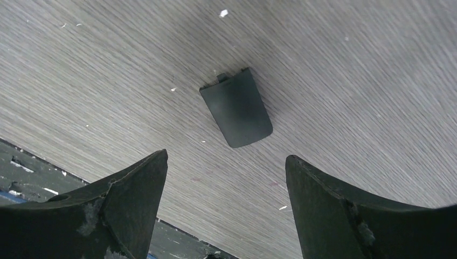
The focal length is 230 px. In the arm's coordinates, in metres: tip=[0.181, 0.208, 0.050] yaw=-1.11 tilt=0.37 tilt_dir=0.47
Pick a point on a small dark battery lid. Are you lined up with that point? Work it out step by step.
Small dark battery lid: pixel (232, 98)
Going straight down, the gripper lands at: (226, 129)
Offset right in the image ≈ 0.004 m
Offset up in the image ≈ 0.026 m
Image right, in the arm's axes = (cos(yaw), sin(yaw)) = (cos(-1.11), sin(-1.11)) = (0.445, -0.896)
Image up, in the arm's axes = (-sin(yaw), cos(yaw)) = (0.896, 0.445)
Move = offset right · image right + offset up · image up = 0.004 · (0.445, -0.896) + 0.026 · (0.896, 0.445) = (0.025, 0.008) m
New position = tip + move = (0.181, 0.208) + (0.025, 0.008) = (0.206, 0.216) m
Distance to move = √(0.025² + 0.008²) = 0.026 m
Lined up (within 0.02 m)? 0.026 ≥ 0.02, so no
